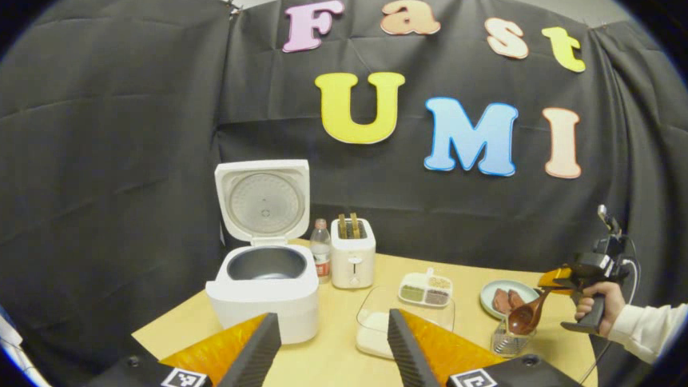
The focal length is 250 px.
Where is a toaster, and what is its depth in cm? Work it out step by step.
Pixel: (352, 253)
Edge pixels: (332, 251), (375, 251)
Apparent size = 375 - 332 = 43 px
True size ~ 12.7 cm
Distance from the camera = focal length * true size / apparent size = 250 * 12.7 / 43 = 73.8 cm
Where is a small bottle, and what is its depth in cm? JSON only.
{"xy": [321, 250], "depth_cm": 77.8}
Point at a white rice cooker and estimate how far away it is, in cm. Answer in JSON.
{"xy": [264, 289], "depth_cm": 48.6}
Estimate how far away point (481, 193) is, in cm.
87.4
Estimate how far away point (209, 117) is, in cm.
107.4
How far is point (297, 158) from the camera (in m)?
1.083
